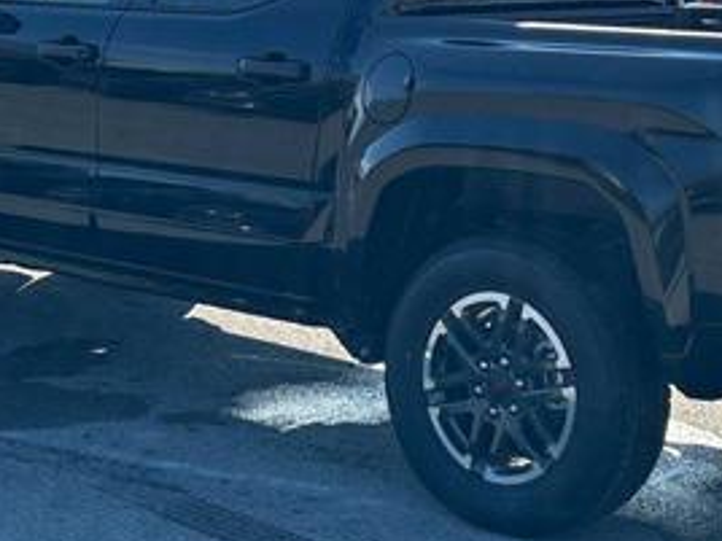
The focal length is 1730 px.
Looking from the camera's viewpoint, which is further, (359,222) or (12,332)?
(12,332)

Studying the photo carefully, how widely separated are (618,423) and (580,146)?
75cm

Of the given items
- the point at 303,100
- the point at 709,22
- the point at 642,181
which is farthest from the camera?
the point at 709,22

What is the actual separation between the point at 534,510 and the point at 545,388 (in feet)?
1.10

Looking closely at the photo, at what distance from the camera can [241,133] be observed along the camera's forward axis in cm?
540

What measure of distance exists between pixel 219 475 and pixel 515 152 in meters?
1.51

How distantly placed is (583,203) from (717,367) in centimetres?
58

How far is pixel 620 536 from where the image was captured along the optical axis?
495cm

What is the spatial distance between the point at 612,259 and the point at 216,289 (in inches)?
56.8

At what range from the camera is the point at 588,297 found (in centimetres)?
468

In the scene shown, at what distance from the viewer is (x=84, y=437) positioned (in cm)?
583

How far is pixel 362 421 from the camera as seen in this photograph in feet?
19.9

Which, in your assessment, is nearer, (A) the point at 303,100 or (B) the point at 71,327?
(A) the point at 303,100

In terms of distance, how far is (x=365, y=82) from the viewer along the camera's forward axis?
16.6 ft

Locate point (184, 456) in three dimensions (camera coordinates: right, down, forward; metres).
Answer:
(-0.56, 0.59, 5.64)

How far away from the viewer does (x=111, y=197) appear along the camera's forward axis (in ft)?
19.1

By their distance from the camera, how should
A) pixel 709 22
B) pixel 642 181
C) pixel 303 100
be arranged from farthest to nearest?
pixel 709 22, pixel 303 100, pixel 642 181

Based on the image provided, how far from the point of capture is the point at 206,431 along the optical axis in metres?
5.91

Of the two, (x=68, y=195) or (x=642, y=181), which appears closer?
(x=642, y=181)

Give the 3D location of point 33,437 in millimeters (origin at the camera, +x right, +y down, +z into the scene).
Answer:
(-1074, 545, 5822)

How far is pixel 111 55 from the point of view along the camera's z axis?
5.74 meters

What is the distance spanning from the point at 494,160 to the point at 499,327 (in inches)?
19.0

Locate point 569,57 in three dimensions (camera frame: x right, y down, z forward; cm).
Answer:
(56, -57, 460)
